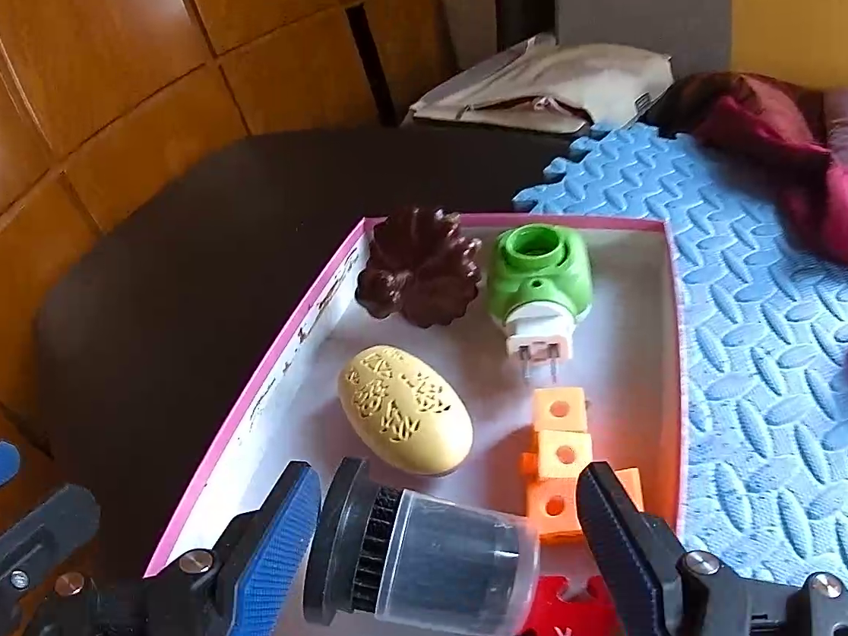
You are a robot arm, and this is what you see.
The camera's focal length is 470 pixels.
Question: Test: the yellow oval case located at (405, 409) width greater than 6 centimetres?
Answer: No

Question: How much is the distance from the pink-rimmed tray located at (276, 390) to the orange cubes located at (561, 458)?
Answer: 14.4 centimetres

Question: What's the 3D distance the yellow oval case located at (405, 409) to the blue foam mat located at (800, 458)?
Answer: 17.1 centimetres

Question: When you look at this photo, can you tell me which of the two, the orange cubes located at (561, 458) or the pink-rimmed tray located at (276, 390), is positioned farther away from the camera that took it?
Answer: The pink-rimmed tray

Question: Work out how far the blue foam mat located at (800, 458) is from the camera's viewpoint.
Answer: 15.3 centimetres

Question: Please tell me the depth of the yellow oval case located at (405, 409) as seen from the camera.
Answer: 18.1 centimetres

